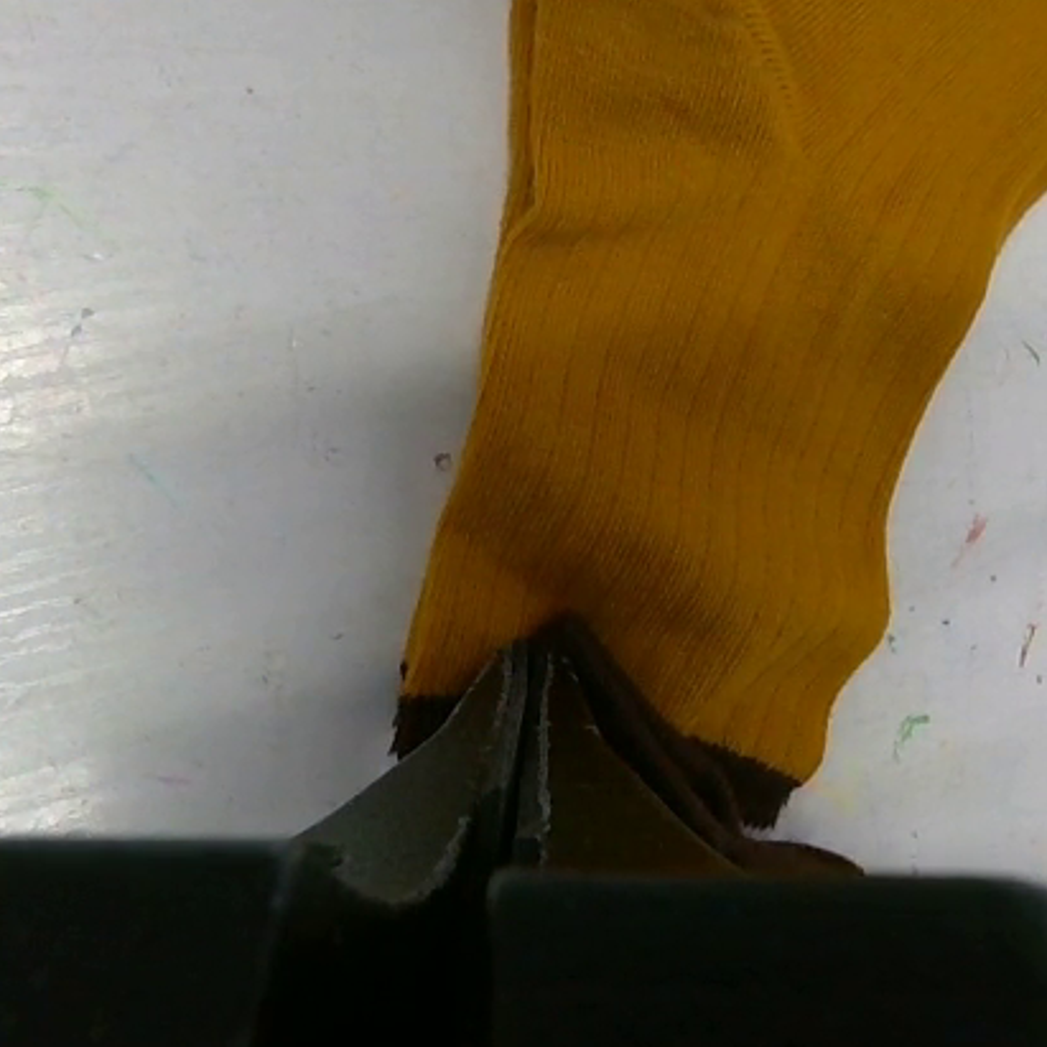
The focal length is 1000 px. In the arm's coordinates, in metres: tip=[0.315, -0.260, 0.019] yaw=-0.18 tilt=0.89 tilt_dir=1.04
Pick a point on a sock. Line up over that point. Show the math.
Sock: at (785, 146)
Spot straight below the gripper: (514, 667)
Offset right in the image ≈ 0.043 m
Offset up in the image ≈ 0.084 m
Image right, in the arm's axes = (cos(yaw), sin(yaw)) = (cos(-0.18), sin(-0.18)) = (0.984, -0.179)
Image up, in the arm's axes = (-sin(yaw), cos(yaw)) = (0.179, 0.984)
Move = offset right × image right + offset up × image up = 0.043 × (0.984, -0.179) + 0.084 × (0.179, 0.984) = (0.057, 0.075) m
Target = tip + move = (0.315, -0.260) + (0.057, 0.075) = (0.372, -0.185) m
Distance to move = √(0.057² + 0.075²) = 0.094 m
Lined up already (within 0.02 m)? 0.094 ≥ 0.02, so no
